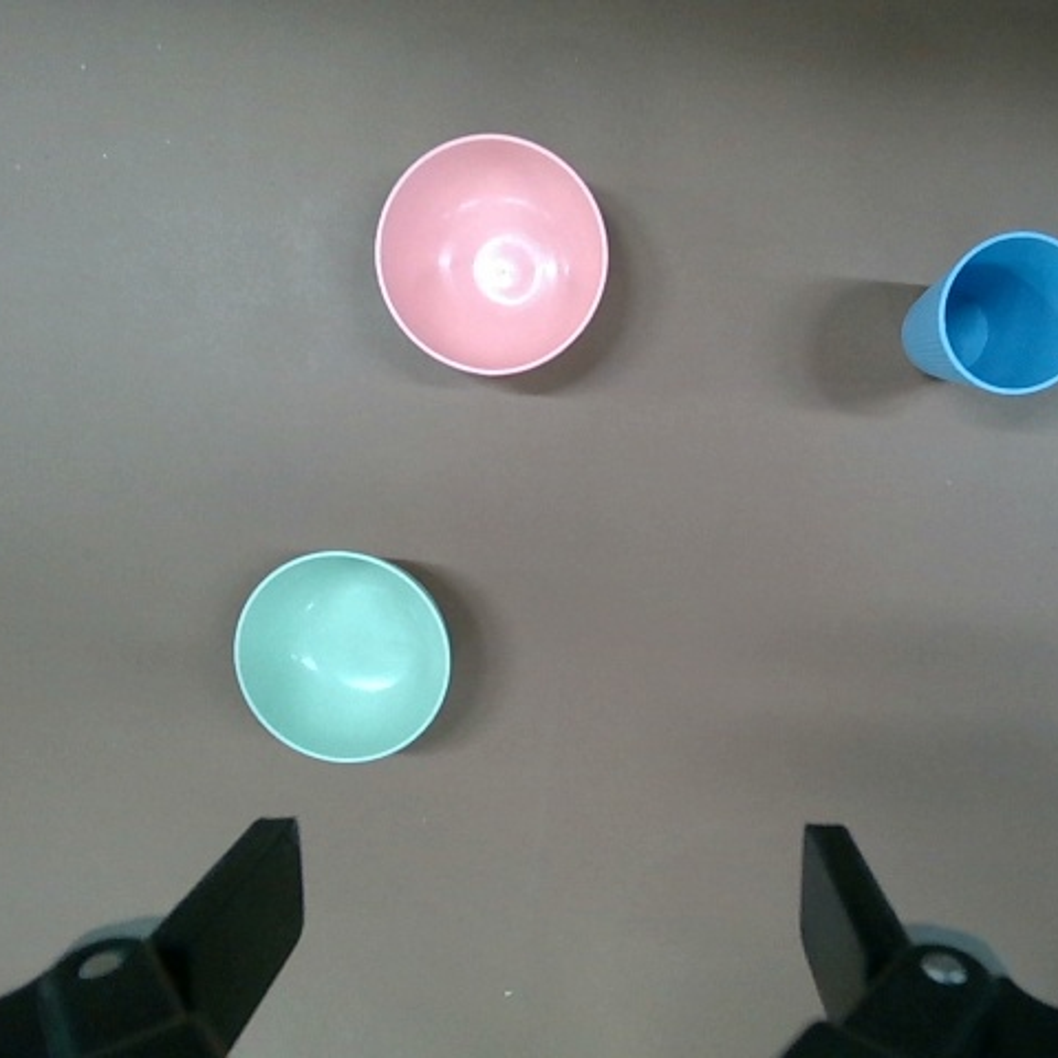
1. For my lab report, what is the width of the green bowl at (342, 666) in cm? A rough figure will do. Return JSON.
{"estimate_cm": 13}
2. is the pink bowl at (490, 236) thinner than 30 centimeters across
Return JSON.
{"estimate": true}
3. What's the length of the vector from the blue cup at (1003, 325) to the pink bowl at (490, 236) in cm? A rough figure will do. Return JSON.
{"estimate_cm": 32}
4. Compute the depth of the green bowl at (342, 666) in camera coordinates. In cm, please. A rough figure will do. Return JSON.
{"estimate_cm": 58}
